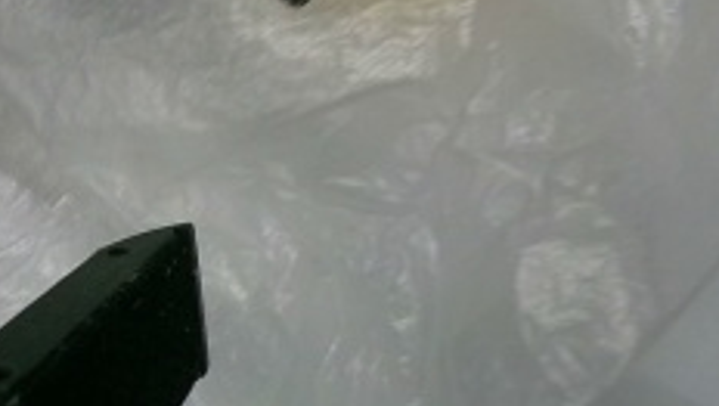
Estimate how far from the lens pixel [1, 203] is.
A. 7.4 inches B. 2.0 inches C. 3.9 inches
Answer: A
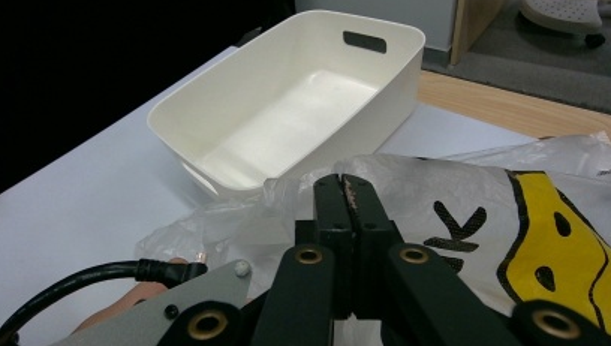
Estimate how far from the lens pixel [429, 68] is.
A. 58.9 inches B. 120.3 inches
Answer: A
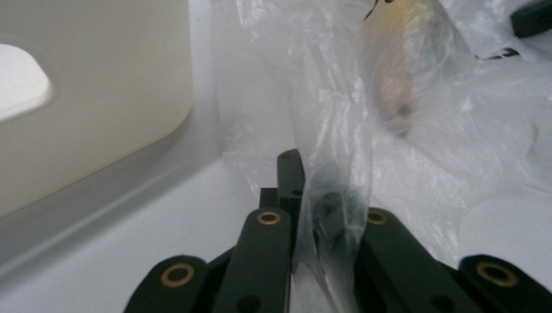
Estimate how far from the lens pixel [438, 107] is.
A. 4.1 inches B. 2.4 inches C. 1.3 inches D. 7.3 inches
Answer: D
